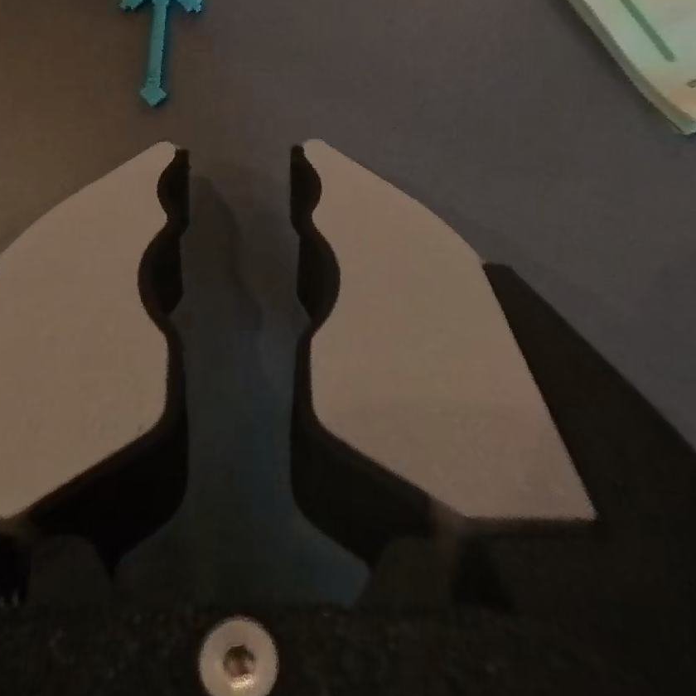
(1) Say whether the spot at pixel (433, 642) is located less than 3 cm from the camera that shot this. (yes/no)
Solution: No.
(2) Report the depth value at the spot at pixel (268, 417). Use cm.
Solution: 15.0 cm.
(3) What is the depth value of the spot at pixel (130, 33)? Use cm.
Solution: 14.4 cm.
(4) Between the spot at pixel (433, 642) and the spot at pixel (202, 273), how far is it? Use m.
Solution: 0.104 m.
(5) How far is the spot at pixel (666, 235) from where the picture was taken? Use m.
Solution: 0.167 m.
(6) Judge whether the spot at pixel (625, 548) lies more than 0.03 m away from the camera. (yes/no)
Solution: Yes.
